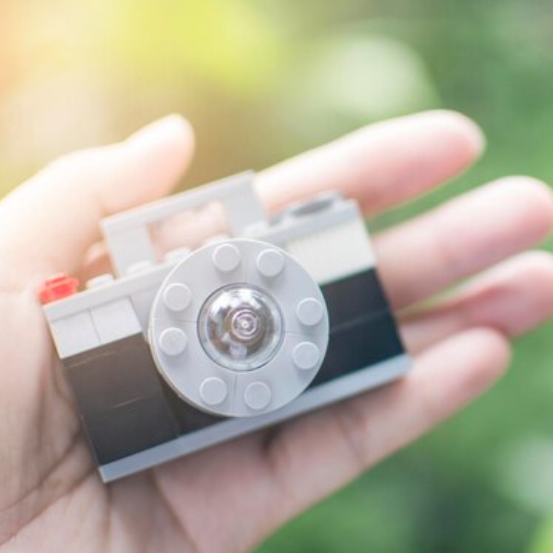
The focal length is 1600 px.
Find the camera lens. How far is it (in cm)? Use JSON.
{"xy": [240, 327], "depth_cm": 29.9}
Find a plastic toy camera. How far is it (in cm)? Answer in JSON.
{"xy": [222, 324], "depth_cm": 29.9}
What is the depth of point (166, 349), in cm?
29.4
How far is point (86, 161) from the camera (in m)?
0.33
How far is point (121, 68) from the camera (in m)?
0.43
